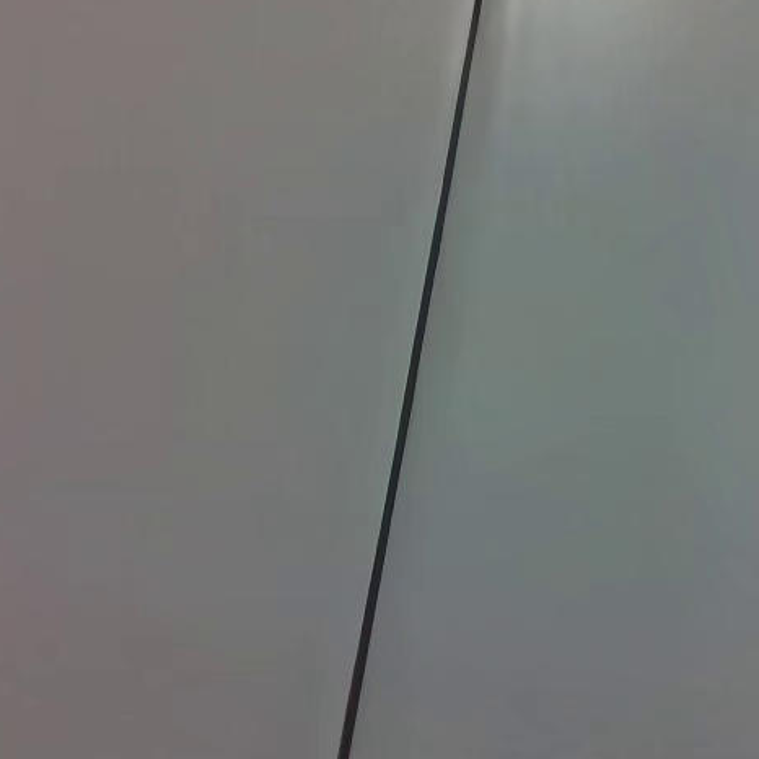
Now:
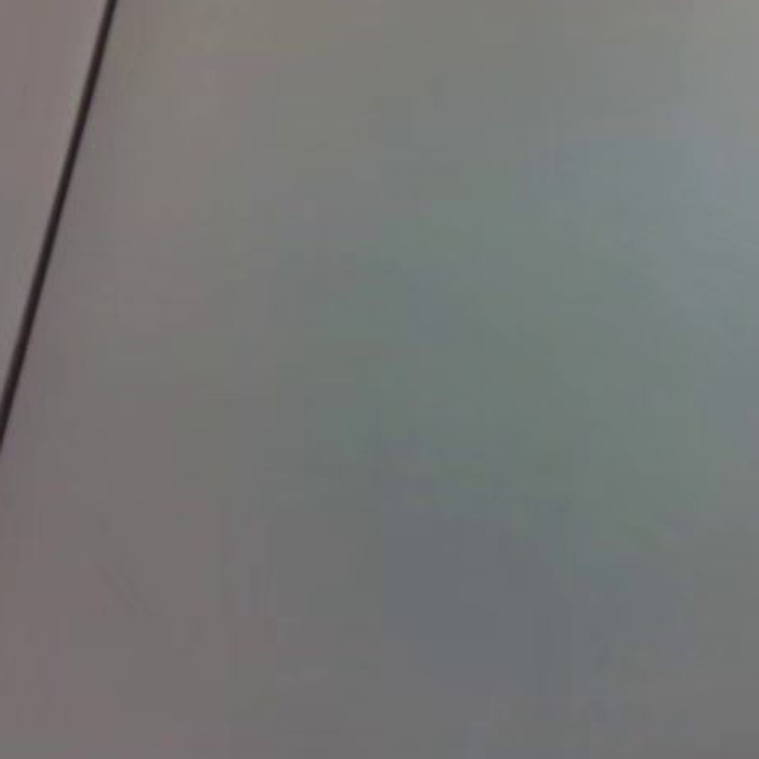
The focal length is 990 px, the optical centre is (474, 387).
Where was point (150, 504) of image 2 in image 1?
out of view
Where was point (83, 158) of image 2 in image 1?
[406, 471]
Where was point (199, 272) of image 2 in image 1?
[512, 570]
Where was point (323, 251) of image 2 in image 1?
[625, 542]
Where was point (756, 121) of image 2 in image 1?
out of view
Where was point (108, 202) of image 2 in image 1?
[428, 510]
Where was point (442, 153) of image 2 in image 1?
[731, 437]
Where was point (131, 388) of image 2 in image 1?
[457, 689]
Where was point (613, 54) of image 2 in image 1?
out of view
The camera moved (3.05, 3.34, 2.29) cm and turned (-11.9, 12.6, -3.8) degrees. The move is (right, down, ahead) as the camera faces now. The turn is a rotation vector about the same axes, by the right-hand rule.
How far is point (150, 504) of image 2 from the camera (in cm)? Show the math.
Same point in image 1: out of view, so can't triangulate
Estimated depth ≈ 37.7 cm
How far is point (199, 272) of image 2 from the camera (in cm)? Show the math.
Same point in image 1: (512, 570)
Lens distortion: small
Without the rotation = (512, 570) rotated by (11.9, -12.6, 3.8) degrees = (287, 358)
Disparity in x = 287 - 199 = 88 px
Pixels from centre = 287 - 474 = -187 px
Depth = (focal length · move right - pixels from centre · move ahead) / disparity = (990 · 3.05 - (-187) · 2.29) / 88 = (3019.5 - (-428.23)) / 88 = 3447.73 / 88 = 39.2 cm
